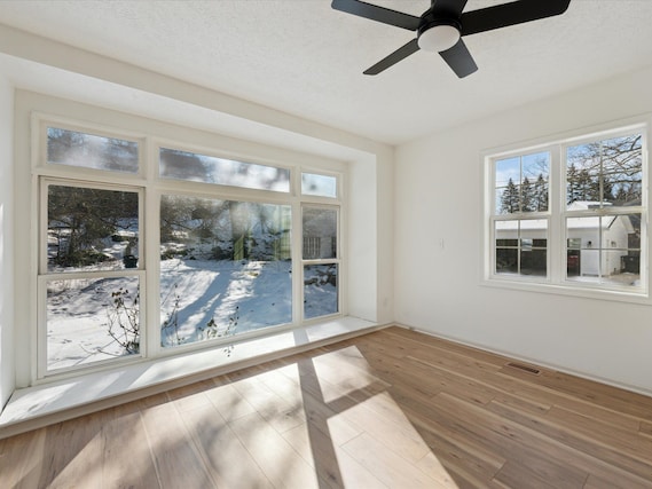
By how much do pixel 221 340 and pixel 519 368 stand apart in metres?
3.24

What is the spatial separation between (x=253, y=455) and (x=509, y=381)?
2284mm

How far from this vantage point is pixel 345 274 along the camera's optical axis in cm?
475

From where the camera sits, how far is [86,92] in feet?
8.48

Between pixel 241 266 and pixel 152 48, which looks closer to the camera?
pixel 152 48

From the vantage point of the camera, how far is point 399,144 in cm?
445

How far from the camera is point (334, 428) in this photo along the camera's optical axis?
210 cm

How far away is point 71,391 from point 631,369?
4695 millimetres

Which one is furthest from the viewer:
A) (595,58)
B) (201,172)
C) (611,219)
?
(201,172)

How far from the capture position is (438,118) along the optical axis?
349 cm

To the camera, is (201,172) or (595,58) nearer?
(595,58)

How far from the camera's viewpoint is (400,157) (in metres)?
4.46

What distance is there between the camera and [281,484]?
5.37 feet

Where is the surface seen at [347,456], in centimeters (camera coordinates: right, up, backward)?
(14, -130, -182)

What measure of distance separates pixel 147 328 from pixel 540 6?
3859 millimetres

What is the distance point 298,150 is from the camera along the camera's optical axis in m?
4.10

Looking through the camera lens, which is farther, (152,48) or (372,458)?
(152,48)

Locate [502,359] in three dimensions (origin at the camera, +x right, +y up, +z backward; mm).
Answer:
(1946, -1258, -3185)

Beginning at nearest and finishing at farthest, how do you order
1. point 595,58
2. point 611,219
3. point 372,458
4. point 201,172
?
1. point 372,458
2. point 595,58
3. point 611,219
4. point 201,172

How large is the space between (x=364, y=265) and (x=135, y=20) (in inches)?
141

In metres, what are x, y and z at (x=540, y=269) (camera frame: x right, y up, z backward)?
(2.34, -0.27, -3.14)

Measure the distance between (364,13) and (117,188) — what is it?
2.70m

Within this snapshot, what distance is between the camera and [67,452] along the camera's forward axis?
196 centimetres
